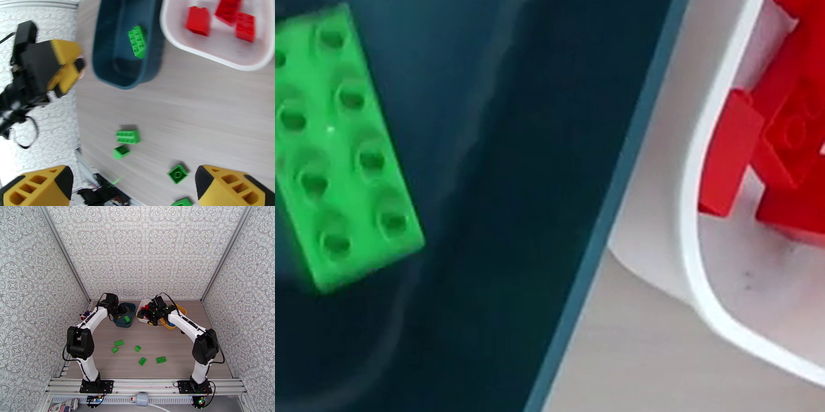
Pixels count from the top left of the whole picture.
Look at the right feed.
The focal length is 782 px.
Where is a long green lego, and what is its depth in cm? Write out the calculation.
Location: (327, 147)
Edge pixels: (287, 19), (368, 272)
Apparent span = √((368 − 287)² + (272 − 19)²) = 266 px
Real span ≈ 6.5 cm
Depth = focal length × real span ÷ apparent span = 782 × 6.5 ÷ 266 = 19.1 cm
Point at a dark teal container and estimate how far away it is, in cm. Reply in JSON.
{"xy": [620, 80], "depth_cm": 19.4}
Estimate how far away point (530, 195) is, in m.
0.206
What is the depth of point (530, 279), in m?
0.194
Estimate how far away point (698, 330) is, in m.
0.302
